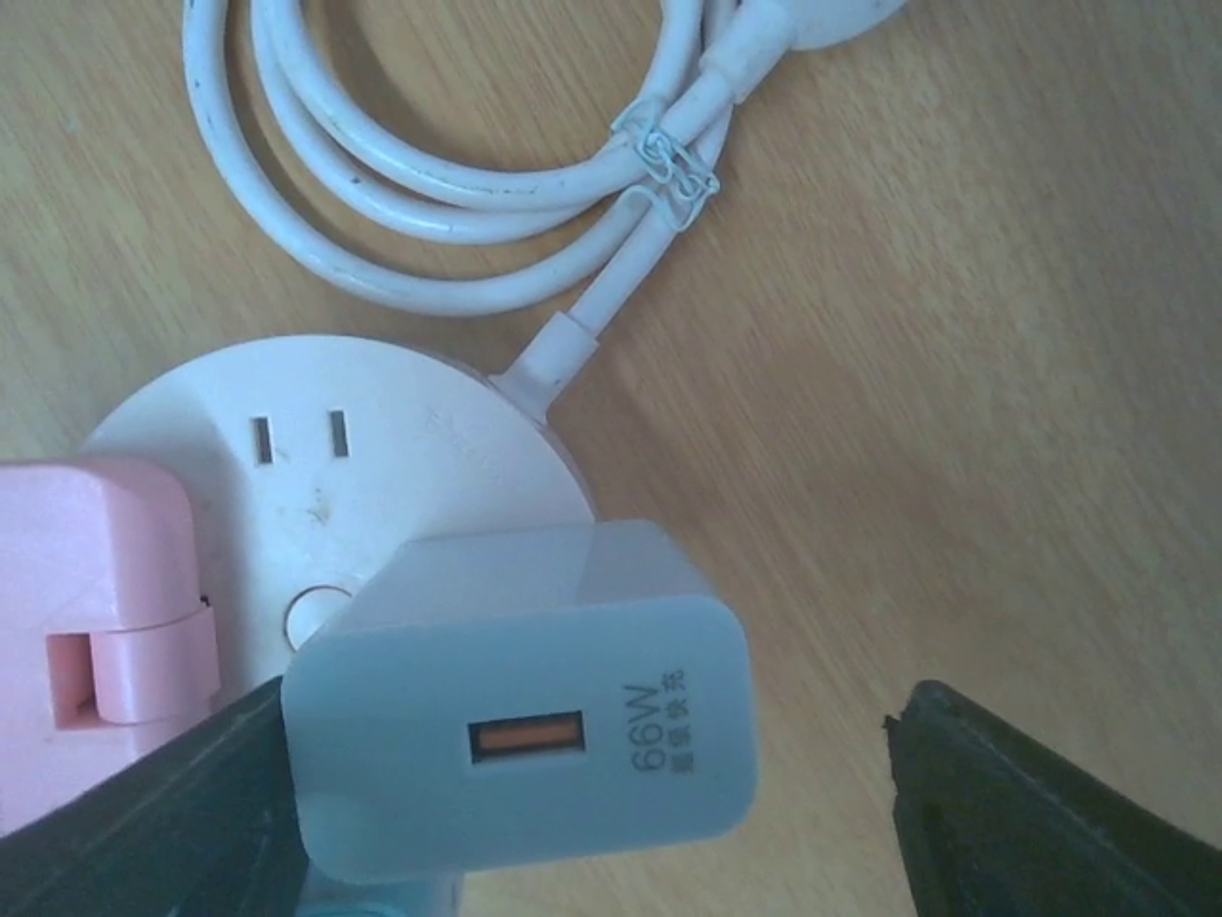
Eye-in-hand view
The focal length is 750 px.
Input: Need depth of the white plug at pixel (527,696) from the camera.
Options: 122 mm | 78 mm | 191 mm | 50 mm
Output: 78 mm
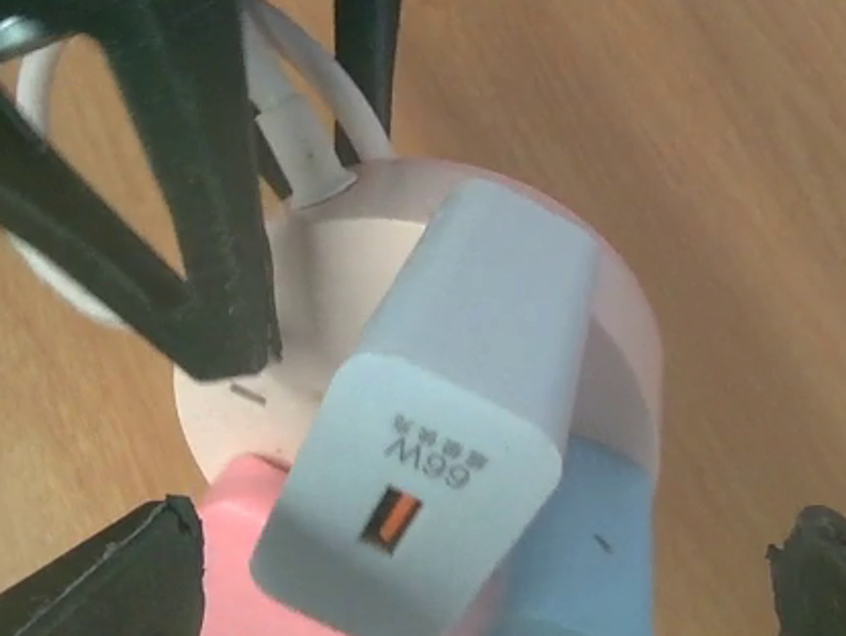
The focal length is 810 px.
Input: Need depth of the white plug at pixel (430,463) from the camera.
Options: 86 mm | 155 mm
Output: 86 mm
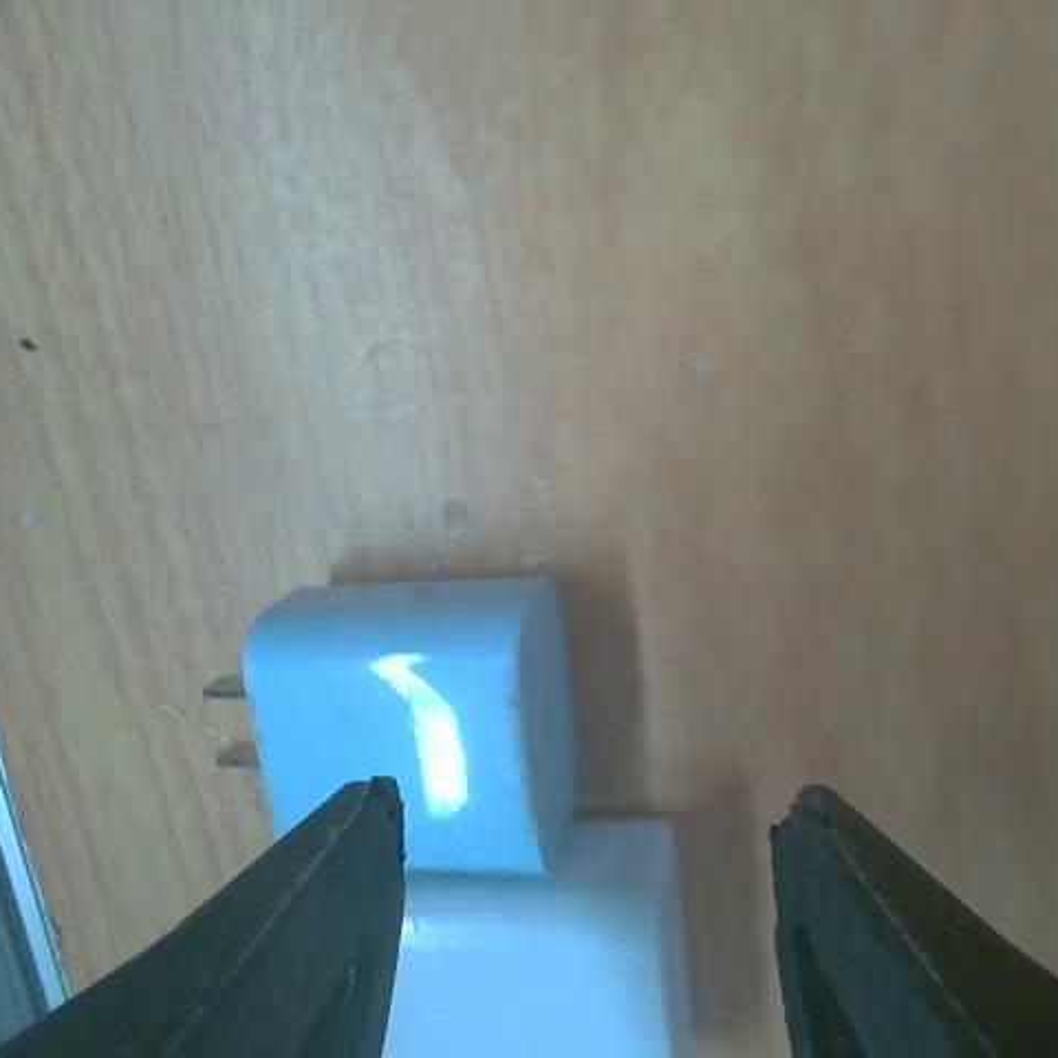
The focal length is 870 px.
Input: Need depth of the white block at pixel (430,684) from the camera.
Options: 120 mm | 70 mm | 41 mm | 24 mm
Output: 120 mm
